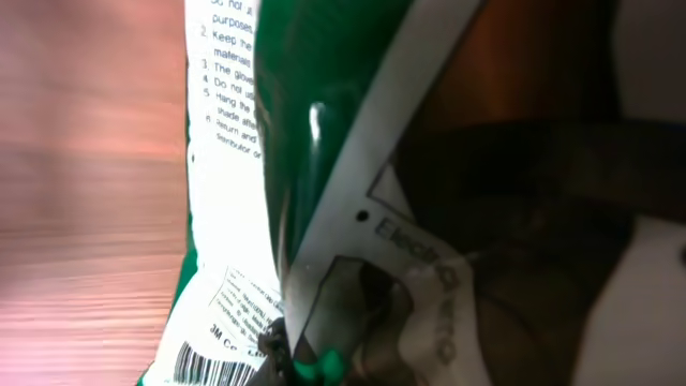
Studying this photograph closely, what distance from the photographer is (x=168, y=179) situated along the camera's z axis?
0.975ft

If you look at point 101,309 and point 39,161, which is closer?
point 39,161

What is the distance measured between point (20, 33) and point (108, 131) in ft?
0.29

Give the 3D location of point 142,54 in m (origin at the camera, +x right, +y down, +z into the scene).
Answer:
(-0.164, -0.113, 0.280)

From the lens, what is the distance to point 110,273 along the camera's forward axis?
295 mm

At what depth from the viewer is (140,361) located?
0.31 meters

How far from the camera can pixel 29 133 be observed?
26.7cm

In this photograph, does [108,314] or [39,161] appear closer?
[39,161]

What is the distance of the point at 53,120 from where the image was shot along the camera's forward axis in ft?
0.89

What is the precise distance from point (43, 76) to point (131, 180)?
0.10 m

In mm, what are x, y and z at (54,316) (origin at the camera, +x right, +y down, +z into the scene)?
(-242, 103, 288)

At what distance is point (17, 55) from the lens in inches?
10.21

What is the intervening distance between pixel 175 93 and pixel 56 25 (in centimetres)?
9.4

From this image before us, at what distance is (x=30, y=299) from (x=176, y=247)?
118 millimetres

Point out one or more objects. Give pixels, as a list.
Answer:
- barcode (211, 362)
- green-and-white plastic packet (323, 161)

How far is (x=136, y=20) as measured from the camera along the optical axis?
0.28m

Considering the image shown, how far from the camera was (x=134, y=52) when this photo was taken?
0.28m
